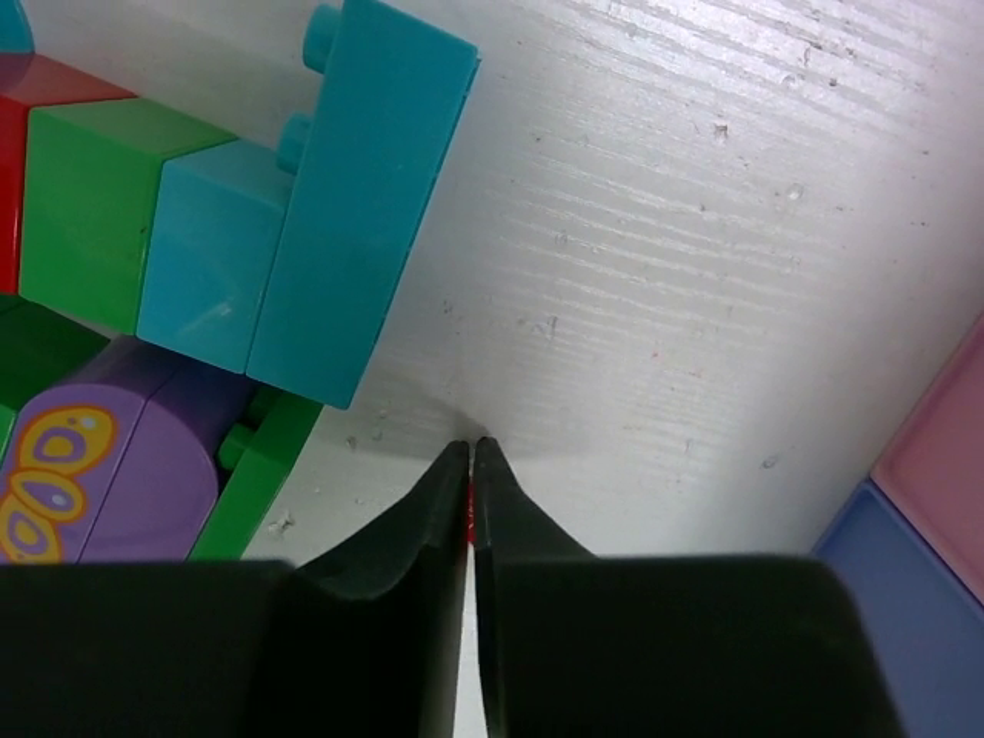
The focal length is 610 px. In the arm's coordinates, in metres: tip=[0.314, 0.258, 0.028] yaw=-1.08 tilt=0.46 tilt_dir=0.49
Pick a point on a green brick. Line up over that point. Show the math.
Green brick: pixel (97, 154)
Going straight down, the gripper lands at: (474, 447)
Offset right in the image ~ -0.054 m
Offset up in the image ~ 0.073 m
Image right, in the arm's axes = (cos(yaw), sin(yaw)) = (cos(-1.08), sin(-1.08)) = (0.471, -0.882)
Image up, in the arm's axes = (-sin(yaw), cos(yaw)) = (0.882, 0.471)
Move = offset right * image right + offset up * image up = -0.054 * (0.471, -0.882) + 0.073 * (0.882, 0.471) = (0.039, 0.082) m
Goal = tip + move = (0.314, 0.258) + (0.039, 0.082) = (0.353, 0.340) m
Length of the move = sqrt(0.039**2 + 0.082**2) = 0.091 m
Already lined up (within 0.02 m)? 0.091 >= 0.02, so no
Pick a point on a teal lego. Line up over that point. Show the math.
Teal lego: pixel (366, 157)
Going straight down, the gripper lands at: (474, 447)
Offset right in the image ~ -0.013 m
Offset up in the image ~ 0.071 m
Image right, in the arm's axes = (cos(yaw), sin(yaw)) = (cos(-1.08), sin(-1.08)) = (0.471, -0.882)
Image up, in the arm's axes = (-sin(yaw), cos(yaw)) = (0.882, 0.471)
Move = offset right * image right + offset up * image up = -0.013 * (0.471, -0.882) + 0.071 * (0.882, 0.471) = (0.056, 0.045) m
Goal = tip + move = (0.314, 0.258) + (0.056, 0.045) = (0.370, 0.303) m
Length of the move = sqrt(0.056**2 + 0.045**2) = 0.072 m
Already lined up (within 0.02 m)? 0.072 >= 0.02, so no
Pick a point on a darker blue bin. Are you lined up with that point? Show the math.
Darker blue bin: pixel (924, 621)
Going straight down, the gripper lands at: (474, 447)
Offset right in the image ~ 0.097 m
Offset up in the image ~ -0.024 m
Image right, in the arm's axes = (cos(yaw), sin(yaw)) = (cos(-1.08), sin(-1.08)) = (0.471, -0.882)
Image up, in the arm's axes = (-sin(yaw), cos(yaw)) = (0.882, 0.471)
Move = offset right * image right + offset up * image up = 0.097 * (0.471, -0.882) + (-0.024) * (0.882, 0.471) = (0.025, -0.097) m
Goal = tip + move = (0.314, 0.258) + (0.025, -0.097) = (0.339, 0.161) m
Length of the move = sqrt(0.025**2 + (-0.097)**2) = 0.100 m
Lined up (within 0.02 m)? 0.100 >= 0.02, so no
